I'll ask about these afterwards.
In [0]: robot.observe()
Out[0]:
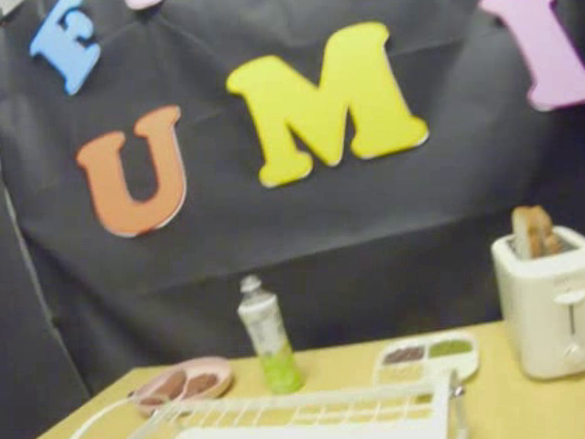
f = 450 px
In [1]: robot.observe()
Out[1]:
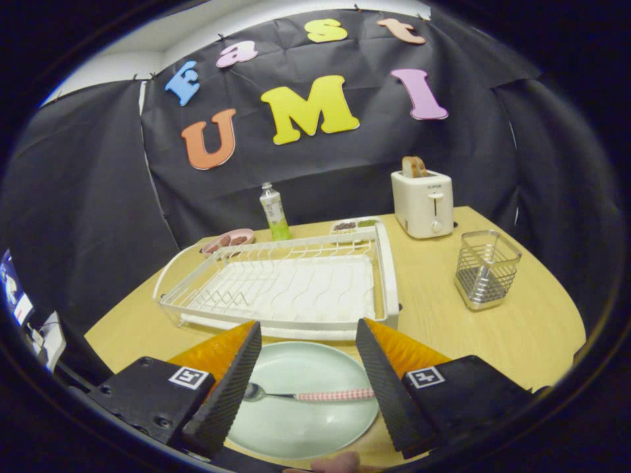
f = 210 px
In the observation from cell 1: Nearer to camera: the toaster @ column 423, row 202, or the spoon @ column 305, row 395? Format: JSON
{"result": "spoon"}
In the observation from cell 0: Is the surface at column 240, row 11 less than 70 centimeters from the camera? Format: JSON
{"result": false}
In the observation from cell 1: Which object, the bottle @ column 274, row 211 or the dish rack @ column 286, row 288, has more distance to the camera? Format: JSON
{"result": "bottle"}
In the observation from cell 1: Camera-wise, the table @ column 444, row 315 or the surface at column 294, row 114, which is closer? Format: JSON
{"result": "table @ column 444, row 315"}
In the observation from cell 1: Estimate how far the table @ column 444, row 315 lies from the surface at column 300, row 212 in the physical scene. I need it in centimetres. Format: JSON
{"result_cm": 67.5}
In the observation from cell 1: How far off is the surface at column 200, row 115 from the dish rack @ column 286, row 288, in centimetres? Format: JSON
{"result_cm": 91.1}
